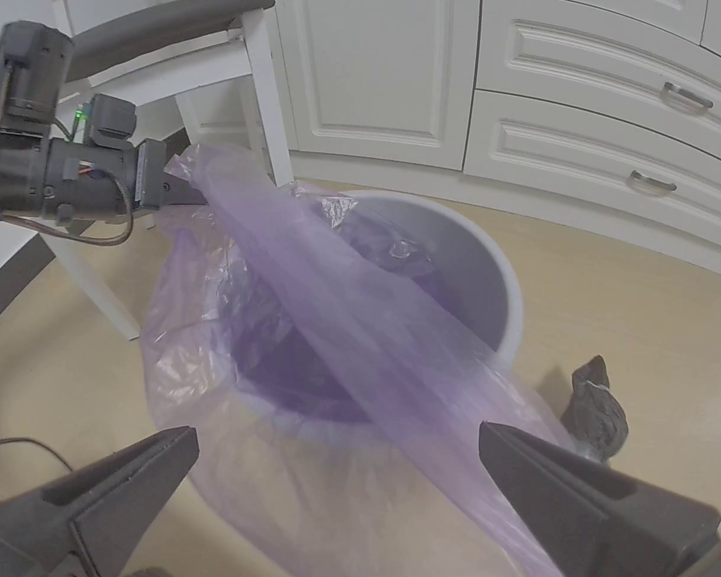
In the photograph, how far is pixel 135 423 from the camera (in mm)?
361

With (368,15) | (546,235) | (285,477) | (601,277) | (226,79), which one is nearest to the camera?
(226,79)

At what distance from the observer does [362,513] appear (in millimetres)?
303

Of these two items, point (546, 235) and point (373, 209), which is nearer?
point (373, 209)

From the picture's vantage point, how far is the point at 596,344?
432mm

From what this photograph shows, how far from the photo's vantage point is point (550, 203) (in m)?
0.608

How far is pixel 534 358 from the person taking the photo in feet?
1.396

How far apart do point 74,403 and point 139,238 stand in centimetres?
43.9

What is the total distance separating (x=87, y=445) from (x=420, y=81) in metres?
0.851

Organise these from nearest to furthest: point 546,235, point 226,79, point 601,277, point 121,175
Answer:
point 121,175
point 226,79
point 601,277
point 546,235

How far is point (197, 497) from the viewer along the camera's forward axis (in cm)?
30.4

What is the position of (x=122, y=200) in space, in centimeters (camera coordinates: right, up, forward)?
(-17.2, 6.3, 17.9)

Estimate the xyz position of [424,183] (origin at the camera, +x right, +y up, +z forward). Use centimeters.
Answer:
(15.4, 24.4, 69.4)

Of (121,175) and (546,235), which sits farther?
(546,235)

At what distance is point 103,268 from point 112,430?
0.435 meters

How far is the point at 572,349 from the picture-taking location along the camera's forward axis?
430 mm

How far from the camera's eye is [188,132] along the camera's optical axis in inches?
30.71

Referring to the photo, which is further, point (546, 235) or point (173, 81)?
point (546, 235)

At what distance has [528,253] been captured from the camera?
22.74 inches

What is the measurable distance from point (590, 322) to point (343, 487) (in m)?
0.466

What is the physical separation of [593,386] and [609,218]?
1.567ft

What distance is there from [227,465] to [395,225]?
34.3 centimetres

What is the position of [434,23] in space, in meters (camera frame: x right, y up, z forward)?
(0.141, 0.460, 0.426)
